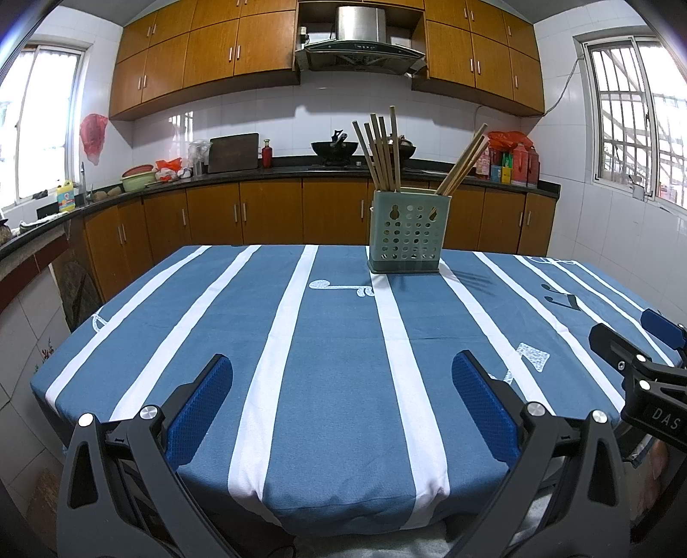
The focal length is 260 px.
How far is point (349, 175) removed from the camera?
1.46 meters

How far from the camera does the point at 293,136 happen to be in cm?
183.3

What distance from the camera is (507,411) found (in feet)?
0.21

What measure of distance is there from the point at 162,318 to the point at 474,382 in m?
0.37

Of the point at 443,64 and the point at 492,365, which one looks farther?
the point at 443,64

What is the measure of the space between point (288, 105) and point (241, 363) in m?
2.09

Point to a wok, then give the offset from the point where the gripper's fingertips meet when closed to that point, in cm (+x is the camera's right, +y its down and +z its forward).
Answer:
(335, 152), offset (-4.4, -84.6, 143.5)

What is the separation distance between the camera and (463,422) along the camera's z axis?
0.18 m

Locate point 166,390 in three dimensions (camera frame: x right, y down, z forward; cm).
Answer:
(-17.0, 10.8, 19.8)

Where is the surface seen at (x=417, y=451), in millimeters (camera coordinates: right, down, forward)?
(57, 131, 163)

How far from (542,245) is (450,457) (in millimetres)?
2225

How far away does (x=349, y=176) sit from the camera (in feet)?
4.80

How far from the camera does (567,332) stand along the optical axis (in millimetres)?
284

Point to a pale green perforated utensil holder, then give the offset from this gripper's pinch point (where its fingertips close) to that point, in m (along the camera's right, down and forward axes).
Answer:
[406, 234], offset (0.109, -0.111, 0.308)

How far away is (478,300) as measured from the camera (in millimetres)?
378

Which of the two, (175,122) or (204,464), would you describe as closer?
(204,464)

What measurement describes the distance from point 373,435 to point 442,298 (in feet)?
0.85

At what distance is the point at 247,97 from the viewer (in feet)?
5.46
